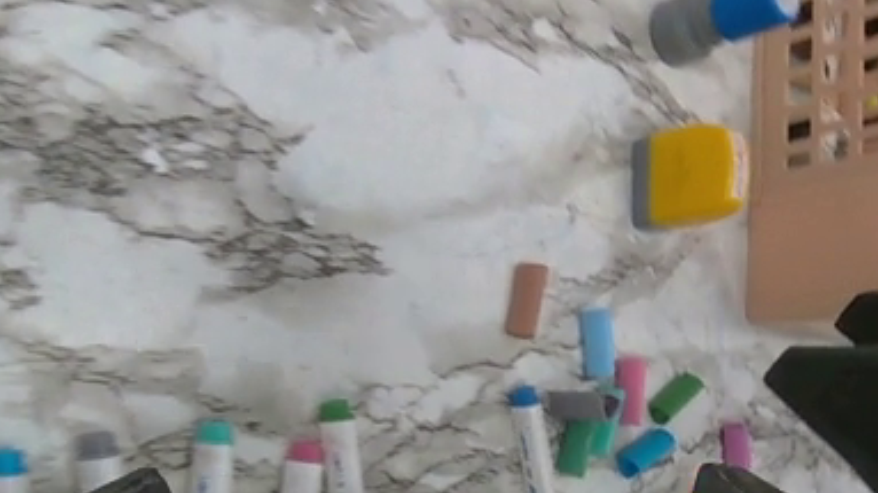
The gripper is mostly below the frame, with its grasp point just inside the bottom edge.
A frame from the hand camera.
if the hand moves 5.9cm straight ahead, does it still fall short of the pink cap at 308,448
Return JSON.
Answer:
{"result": true}
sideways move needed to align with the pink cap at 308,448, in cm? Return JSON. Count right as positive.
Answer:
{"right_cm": -4.9}
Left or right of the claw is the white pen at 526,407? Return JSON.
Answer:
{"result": "right"}
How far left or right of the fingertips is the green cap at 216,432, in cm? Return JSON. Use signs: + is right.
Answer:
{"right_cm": -7.4}
